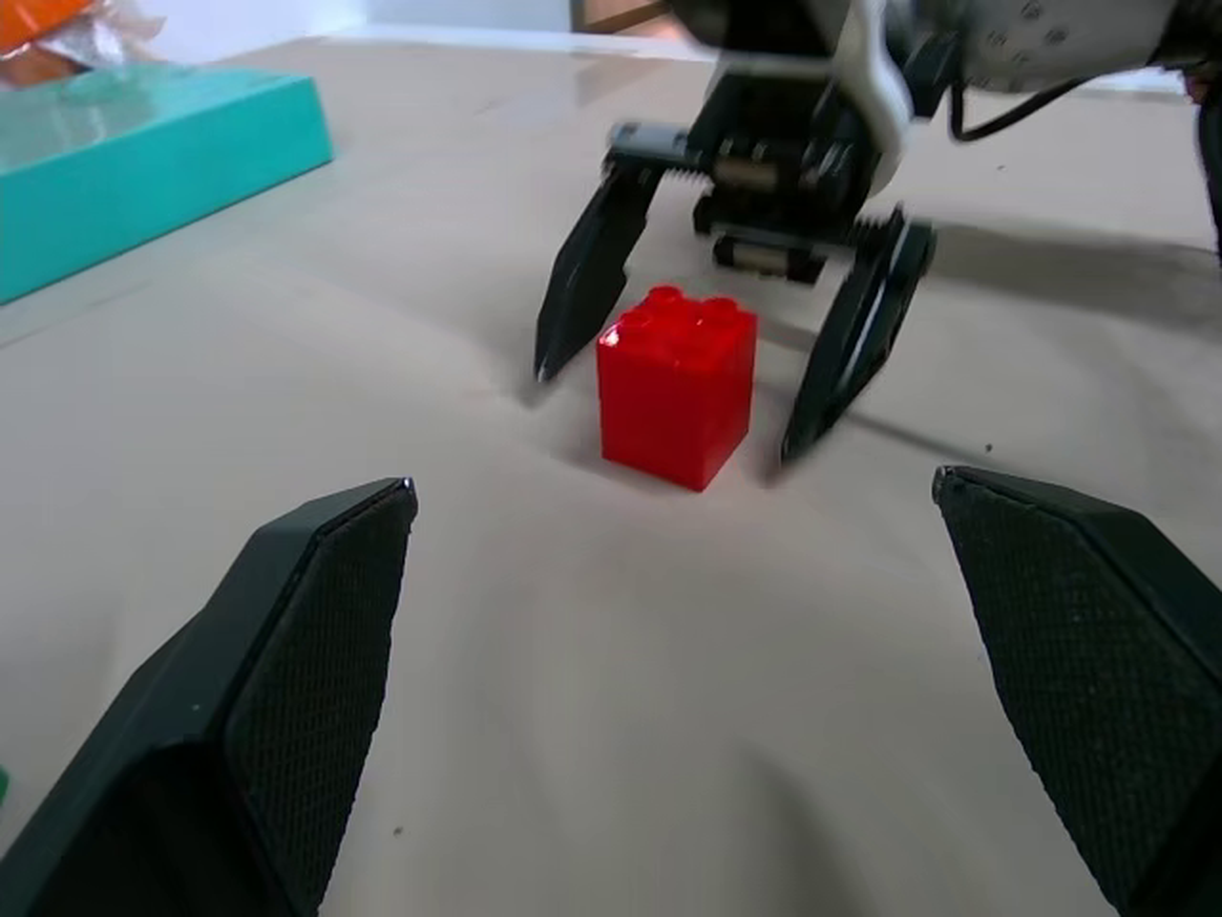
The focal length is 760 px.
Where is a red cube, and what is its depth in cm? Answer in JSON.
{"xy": [676, 358], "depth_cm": 17.5}
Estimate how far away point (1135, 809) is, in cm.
6.5
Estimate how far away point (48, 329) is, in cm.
29.0
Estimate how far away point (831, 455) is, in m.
0.20
